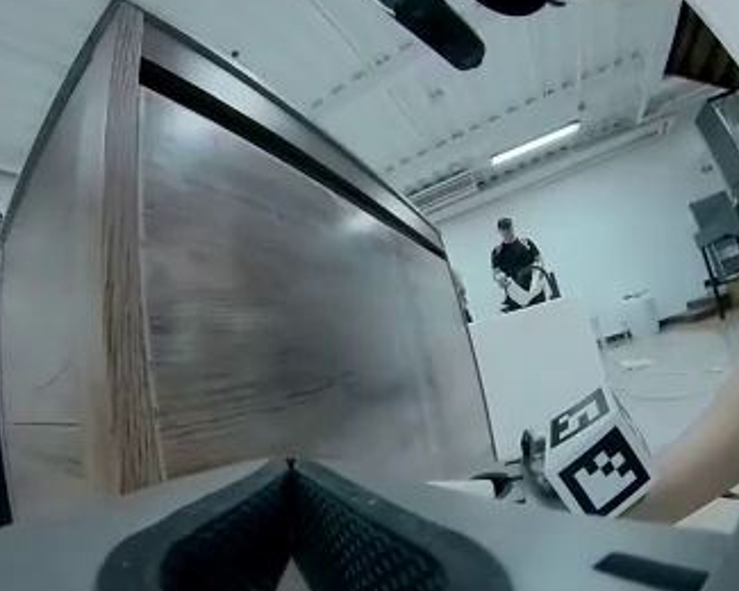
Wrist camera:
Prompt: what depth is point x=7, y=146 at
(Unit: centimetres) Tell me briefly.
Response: Looking through the camera, point x=7, y=146 is about 192.0 centimetres away.

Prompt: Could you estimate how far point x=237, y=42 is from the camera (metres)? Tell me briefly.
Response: Point x=237, y=42 lies at roughly 2.157 metres from the camera.

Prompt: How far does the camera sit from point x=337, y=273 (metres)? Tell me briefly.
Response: The distance from the camera to point x=337, y=273 is 0.324 metres.

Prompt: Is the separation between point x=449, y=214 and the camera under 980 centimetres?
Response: Yes

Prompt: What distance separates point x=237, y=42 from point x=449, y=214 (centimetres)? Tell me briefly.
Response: Point x=449, y=214 lies at a distance from point x=237, y=42 of about 418.0 centimetres.

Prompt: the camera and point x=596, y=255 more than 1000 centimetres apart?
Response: No

